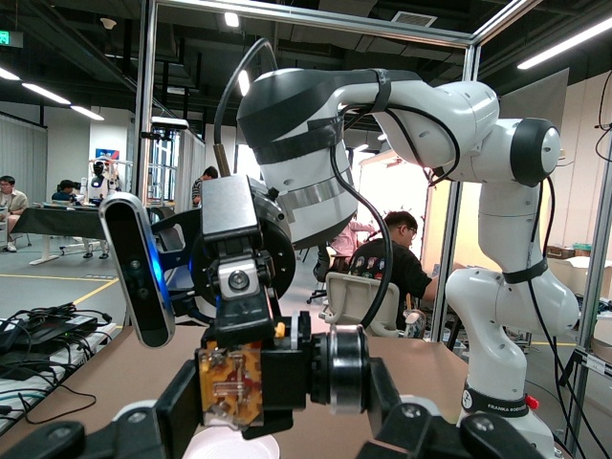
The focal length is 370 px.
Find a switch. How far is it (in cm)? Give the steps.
Pixel: (230, 384)
Edges: (229, 351), (231, 425)
Size in pixels = sqrt((231 - 229)**2 + (425 - 351)**2) = 74 px
Physical size ~ 2.8 cm
Distance = focal length * physical size / size in pixels = 370 * 2.8 / 74 = 14.0 cm
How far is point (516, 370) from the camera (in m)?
0.781
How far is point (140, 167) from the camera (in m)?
1.292
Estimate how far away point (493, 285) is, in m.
0.778
